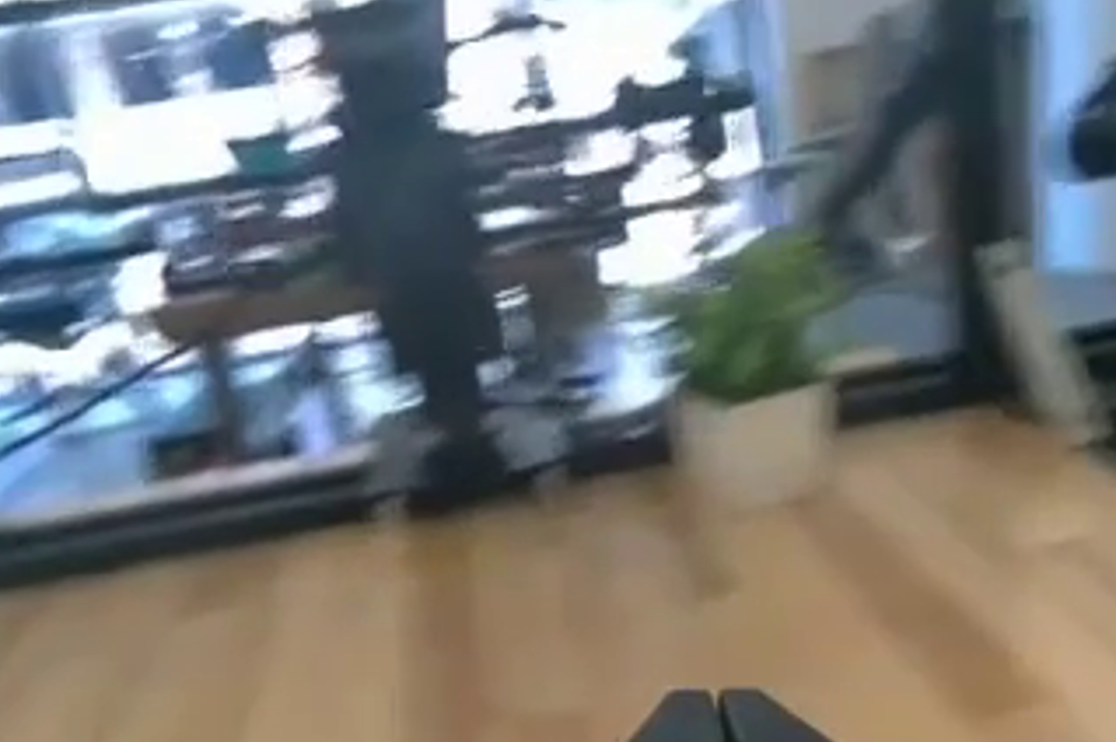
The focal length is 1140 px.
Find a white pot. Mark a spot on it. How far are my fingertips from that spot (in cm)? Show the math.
Where the fingertips would meet: pixel (731, 741), depth ~ 11.0 cm
White pot: pixel (746, 446), depth ~ 63.6 cm
Forward = object depth - fingertip depth = 63.6 - 11.0 = 52.6 cm
Right of the fingertips ~ 5.7 cm
Down from the fingertips ~ -7.3 cm
Distance = sqrt(forward**2 + right**2 + down**2) = sqrt(52.6**2 + 5.7**2 + (-7.3)**2) = 53.4 cm
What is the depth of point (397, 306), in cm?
68.2
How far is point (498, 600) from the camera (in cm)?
56.4
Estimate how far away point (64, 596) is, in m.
0.653
